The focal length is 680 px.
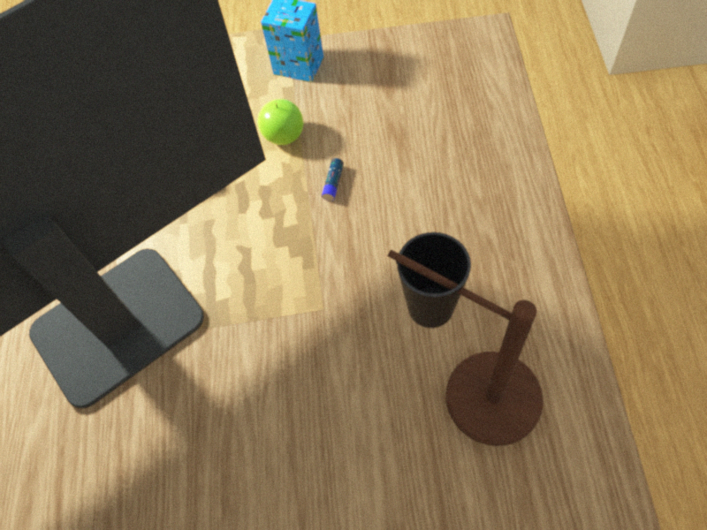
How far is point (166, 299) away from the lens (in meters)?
1.002

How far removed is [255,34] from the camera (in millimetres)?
1268

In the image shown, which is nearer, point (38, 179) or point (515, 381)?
point (38, 179)

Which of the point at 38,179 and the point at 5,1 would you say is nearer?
the point at 38,179

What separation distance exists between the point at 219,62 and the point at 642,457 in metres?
1.291

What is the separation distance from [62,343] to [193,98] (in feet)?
1.417

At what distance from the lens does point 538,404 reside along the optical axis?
885 millimetres

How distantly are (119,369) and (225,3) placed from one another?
5.760 feet

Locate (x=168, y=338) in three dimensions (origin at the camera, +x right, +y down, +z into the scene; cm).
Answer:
(-26.4, 10.5, 97.1)

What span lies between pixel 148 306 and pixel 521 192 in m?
0.592

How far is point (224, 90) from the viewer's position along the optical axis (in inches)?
31.74

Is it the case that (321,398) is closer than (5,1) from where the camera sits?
Yes

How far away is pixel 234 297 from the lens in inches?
39.65

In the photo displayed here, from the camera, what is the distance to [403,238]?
1.035m

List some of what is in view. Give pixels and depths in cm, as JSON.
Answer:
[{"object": "box", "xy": [292, 39], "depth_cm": 112.1}, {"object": "battery", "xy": [332, 179], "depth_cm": 107.1}, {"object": "cup", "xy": [442, 261], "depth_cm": 73.3}, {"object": "monitor", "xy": [110, 174], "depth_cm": 78.1}]

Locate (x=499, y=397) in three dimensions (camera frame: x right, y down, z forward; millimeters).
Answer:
(186, 168, 864)

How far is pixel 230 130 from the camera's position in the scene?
0.861 metres

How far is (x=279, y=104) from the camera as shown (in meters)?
1.091
